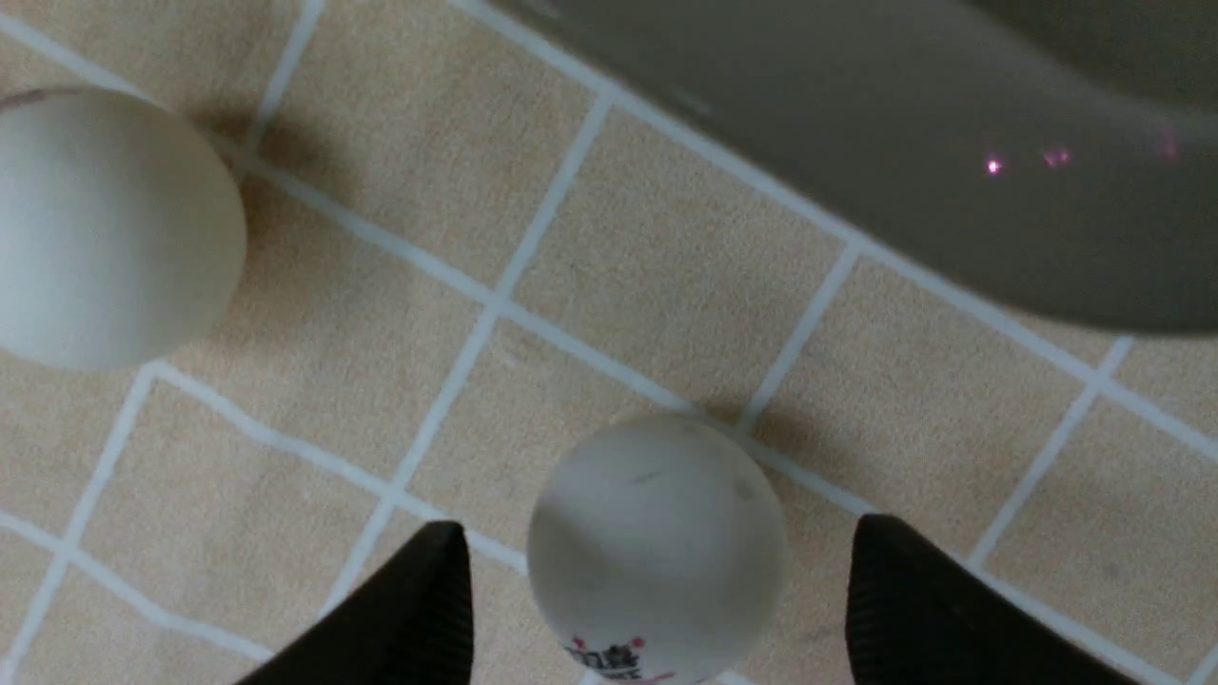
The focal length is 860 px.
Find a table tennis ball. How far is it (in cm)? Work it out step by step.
Position in the image: (120, 201)
Edge pixels: (122, 94), (122, 365)
Apparent span = 365 − 94 = 271 px
True span ≈ 3.7 cm
Depth = focal length × true span / apparent span = 860 × 3.7 / 271 = 11.7 cm
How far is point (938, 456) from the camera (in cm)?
15.2
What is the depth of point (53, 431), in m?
0.152
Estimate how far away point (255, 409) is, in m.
0.151
